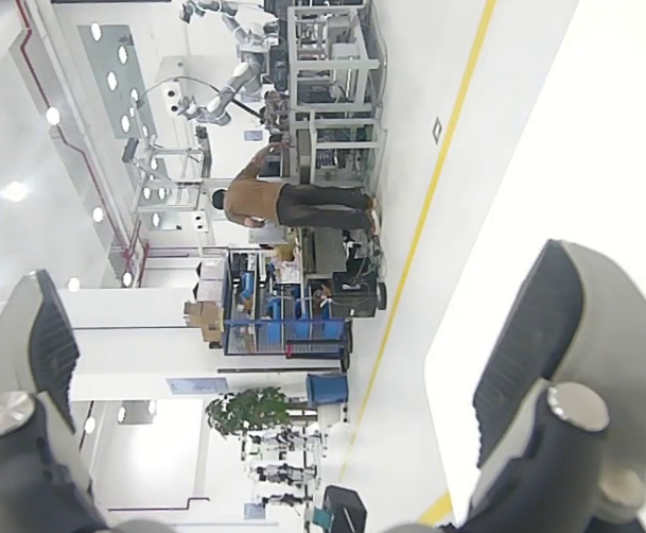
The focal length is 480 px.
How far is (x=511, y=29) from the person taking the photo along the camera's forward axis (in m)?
1.911

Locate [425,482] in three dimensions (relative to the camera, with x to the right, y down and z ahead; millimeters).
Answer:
(644, 1382, 3203)

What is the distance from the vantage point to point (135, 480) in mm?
7340

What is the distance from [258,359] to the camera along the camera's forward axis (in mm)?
5918

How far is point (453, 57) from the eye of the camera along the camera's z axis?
2.495 m

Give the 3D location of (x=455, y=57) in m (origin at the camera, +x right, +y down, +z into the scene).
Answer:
(0.680, -1.095, 2.469)

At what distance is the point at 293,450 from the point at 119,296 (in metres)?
3.396

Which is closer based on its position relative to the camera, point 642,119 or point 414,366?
point 642,119

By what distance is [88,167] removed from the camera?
265.58 inches

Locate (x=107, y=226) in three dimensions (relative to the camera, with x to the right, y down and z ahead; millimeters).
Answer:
(-3492, -655, 7291)

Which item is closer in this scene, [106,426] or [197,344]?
[197,344]

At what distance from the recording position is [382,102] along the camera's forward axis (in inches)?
161.56

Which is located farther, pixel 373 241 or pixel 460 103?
pixel 373 241

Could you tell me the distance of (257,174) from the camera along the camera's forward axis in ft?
14.779

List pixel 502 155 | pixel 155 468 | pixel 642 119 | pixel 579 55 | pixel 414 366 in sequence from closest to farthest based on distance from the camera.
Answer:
pixel 642 119, pixel 579 55, pixel 502 155, pixel 414 366, pixel 155 468

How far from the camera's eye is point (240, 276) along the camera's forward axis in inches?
226.89

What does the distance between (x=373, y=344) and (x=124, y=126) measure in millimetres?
4878

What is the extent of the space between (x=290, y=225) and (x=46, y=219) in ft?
13.358

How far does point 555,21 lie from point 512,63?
11.55 inches

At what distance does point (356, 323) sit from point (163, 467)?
424.2 cm

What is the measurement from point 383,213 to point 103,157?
480.5 centimetres

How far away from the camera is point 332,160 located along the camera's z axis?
4.649 metres

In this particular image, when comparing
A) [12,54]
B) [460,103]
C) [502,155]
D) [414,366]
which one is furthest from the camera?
[12,54]
